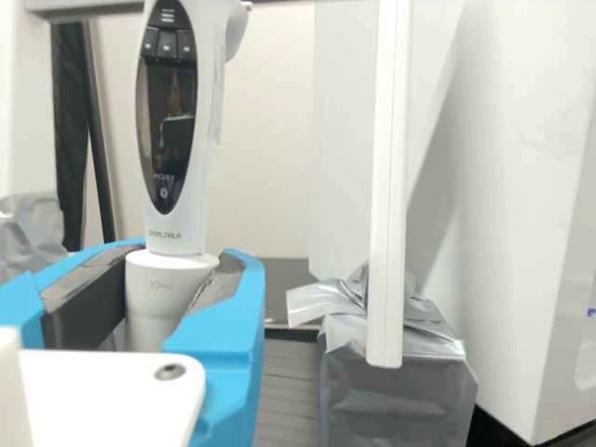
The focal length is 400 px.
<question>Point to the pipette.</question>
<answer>x=182, y=221</answer>
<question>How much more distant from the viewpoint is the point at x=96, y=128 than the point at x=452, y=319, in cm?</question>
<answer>82.4</answer>
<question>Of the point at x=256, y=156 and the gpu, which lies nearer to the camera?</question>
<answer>gpu not found</answer>
